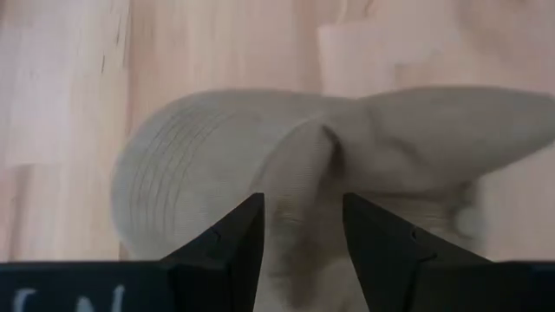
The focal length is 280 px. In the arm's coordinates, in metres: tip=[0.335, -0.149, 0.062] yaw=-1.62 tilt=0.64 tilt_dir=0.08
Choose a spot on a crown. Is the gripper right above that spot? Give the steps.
Crown: pixel (303, 173)
Going straight down, the gripper lands at: (306, 210)
Gap right in the image: about -0.001 m
Gap up in the image: about 0.015 m
Image right, in the arm's axes = (cos(yaw), sin(yaw)) = (cos(-1.62), sin(-1.62)) = (-0.049, -0.999)
Image up, in the arm's axes = (-sin(yaw), cos(yaw)) = (0.999, -0.049)
Move = gap right * image right + gap up * image up = -0.001 * (-0.049, -0.999) + 0.015 * (0.999, -0.049) = (0.015, 0.000) m
Target = tip + move = (0.335, -0.149) + (0.015, 0.000) = (0.350, -0.149) m
Length of the move = sqrt(0.015^2 + 0.000^2) = 0.015 m
Lined up (within 0.02 m)? 0.015 < 0.02, so yes
